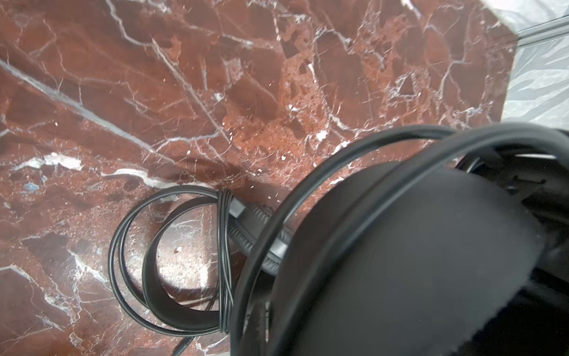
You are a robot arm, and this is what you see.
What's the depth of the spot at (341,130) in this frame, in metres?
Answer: 0.415m
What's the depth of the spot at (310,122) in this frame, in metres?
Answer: 0.383m
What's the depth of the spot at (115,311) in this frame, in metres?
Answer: 0.277m
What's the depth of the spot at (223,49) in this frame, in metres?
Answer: 0.309m
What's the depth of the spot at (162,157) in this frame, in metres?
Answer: 0.287m
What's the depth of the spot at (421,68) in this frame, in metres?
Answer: 0.493m
